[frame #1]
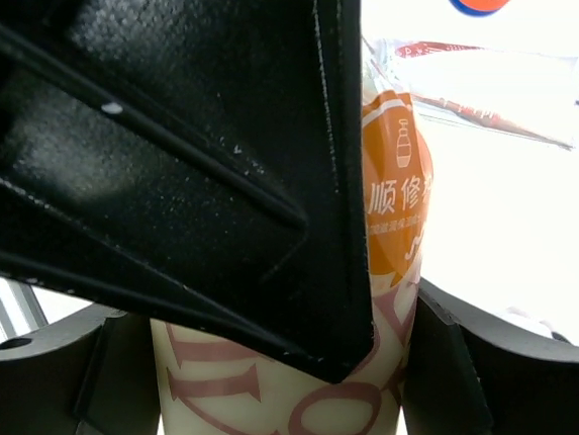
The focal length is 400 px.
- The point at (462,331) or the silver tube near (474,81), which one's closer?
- The point at (462,331).
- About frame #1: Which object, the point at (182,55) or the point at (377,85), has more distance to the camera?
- The point at (377,85).
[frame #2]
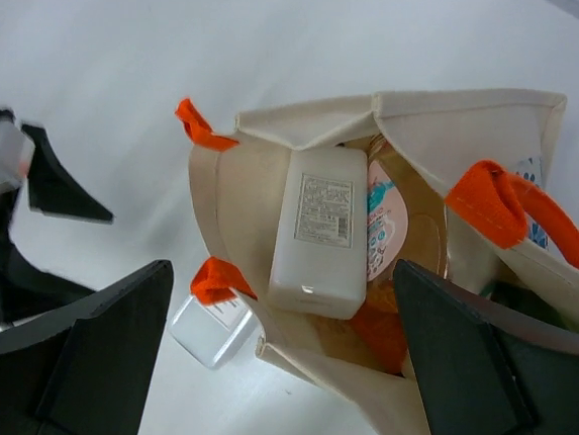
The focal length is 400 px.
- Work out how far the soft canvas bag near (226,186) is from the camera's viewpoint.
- 34.2 cm.
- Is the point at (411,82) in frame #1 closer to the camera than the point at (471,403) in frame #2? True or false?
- False.
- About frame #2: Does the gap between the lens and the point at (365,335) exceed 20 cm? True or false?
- True.
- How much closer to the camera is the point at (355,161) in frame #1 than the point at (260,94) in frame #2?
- 41.6 cm.
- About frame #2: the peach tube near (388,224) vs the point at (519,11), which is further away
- The point at (519,11).
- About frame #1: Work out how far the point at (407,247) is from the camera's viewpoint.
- 8.5 cm.
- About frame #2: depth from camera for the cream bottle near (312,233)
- 30.9 cm.
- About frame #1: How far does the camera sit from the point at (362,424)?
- 9.1 cm.
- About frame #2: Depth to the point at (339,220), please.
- 31.7 cm.
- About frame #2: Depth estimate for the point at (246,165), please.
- 34.7 cm.
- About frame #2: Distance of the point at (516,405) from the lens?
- 7.2 cm.
